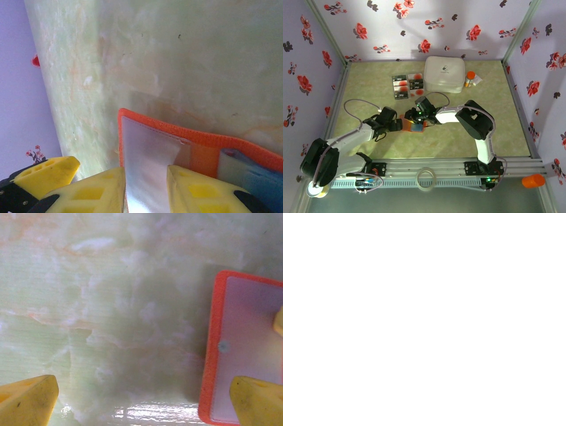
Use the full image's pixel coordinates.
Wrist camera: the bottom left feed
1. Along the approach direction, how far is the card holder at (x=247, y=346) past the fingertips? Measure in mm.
33 millimeters
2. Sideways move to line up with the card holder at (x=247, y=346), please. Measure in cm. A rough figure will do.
right by 8 centimeters
